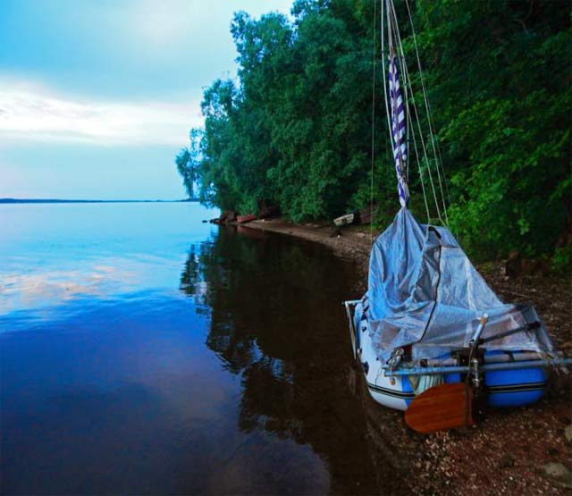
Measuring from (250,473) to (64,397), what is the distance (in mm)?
4586

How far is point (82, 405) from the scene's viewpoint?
23.1ft

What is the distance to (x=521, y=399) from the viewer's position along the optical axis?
532cm

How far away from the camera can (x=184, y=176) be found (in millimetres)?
56906

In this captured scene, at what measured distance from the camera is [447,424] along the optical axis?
5273mm

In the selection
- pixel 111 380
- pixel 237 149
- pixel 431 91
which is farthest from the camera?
pixel 237 149

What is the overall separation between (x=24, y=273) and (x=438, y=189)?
896 inches

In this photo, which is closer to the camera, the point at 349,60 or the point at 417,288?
the point at 417,288

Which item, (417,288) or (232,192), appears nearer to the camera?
(417,288)

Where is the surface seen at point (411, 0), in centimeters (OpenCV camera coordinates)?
(724, -1428, 2084)

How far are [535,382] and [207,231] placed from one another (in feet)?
143

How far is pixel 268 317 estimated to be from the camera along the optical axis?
1198 centimetres

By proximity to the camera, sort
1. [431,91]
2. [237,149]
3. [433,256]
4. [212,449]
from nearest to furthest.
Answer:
[212,449] < [433,256] < [431,91] < [237,149]

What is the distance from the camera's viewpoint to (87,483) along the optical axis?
5055mm

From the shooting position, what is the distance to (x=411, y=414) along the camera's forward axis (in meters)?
5.32

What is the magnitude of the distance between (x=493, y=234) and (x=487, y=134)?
3376 mm

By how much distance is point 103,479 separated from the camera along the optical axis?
5.11 meters

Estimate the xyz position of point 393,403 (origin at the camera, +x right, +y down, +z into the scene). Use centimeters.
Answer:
(174, 251, 584)

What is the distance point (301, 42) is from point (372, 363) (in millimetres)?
29075

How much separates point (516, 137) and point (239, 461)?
9102 mm

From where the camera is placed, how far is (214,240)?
3453cm

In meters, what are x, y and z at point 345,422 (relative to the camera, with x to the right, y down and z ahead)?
(1.01, 2.97, 6.16)

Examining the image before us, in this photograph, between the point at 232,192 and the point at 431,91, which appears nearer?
the point at 431,91
